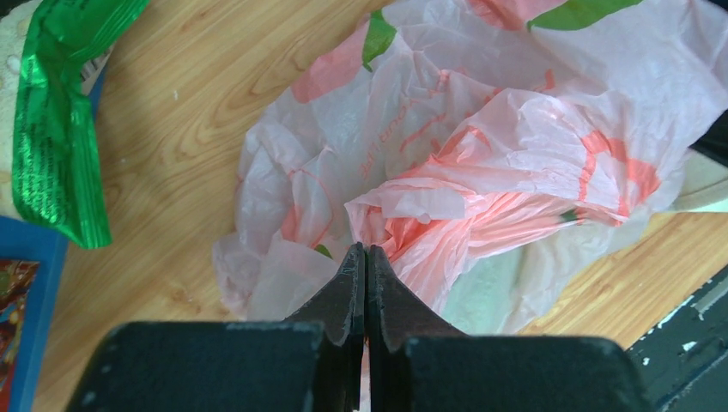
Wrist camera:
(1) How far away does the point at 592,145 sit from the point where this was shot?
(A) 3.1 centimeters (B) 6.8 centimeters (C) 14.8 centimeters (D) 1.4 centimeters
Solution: (C) 14.8 centimeters
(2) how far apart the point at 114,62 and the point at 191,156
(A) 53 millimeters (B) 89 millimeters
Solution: (B) 89 millimeters
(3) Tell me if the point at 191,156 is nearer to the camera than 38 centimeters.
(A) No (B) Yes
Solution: (B) Yes
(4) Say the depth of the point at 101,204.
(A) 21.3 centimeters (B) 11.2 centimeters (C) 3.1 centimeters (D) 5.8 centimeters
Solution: (A) 21.3 centimeters
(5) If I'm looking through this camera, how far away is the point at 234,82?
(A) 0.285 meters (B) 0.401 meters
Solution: (A) 0.285 meters
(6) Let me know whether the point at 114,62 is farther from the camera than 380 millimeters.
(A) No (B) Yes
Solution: (A) No
